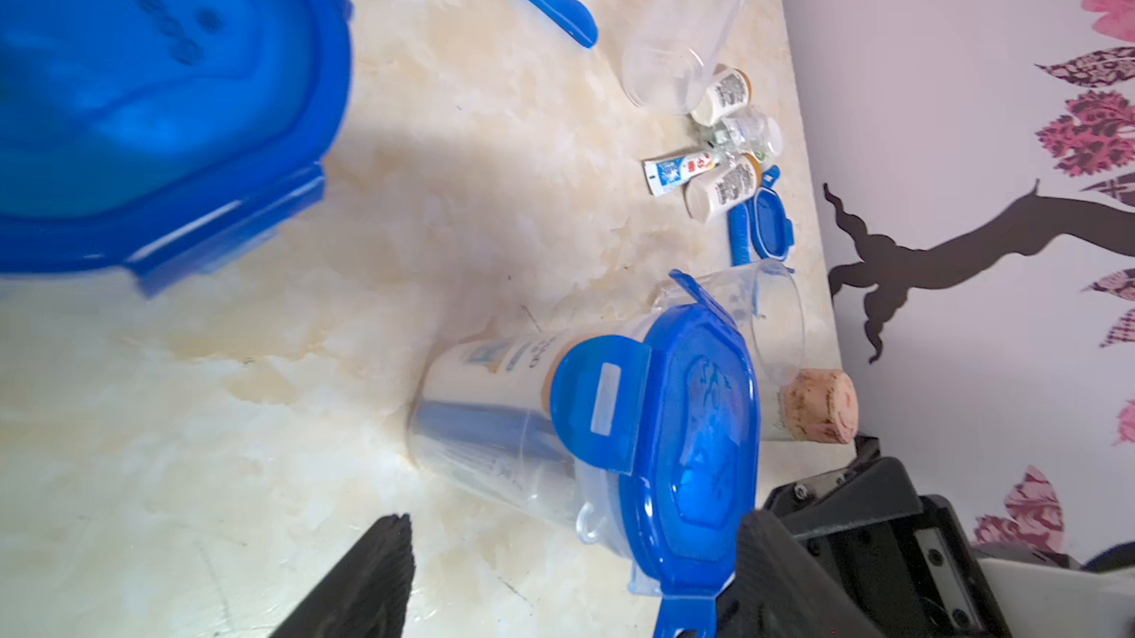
Wider than 24 millimetres? I mean the cork. Answer yes or no.

Yes

What is the true 3D distance from the cork located at (818,398) to the white bottle located at (725,186)?

196 millimetres or so.

I'm trying to figure out if the white bottle located at (725,186) or the cork is closer to the camera. Which?

The cork sits closer.

Guess how far the blue lid located at (110,54) is from the lens.

I'd say 73 millimetres.

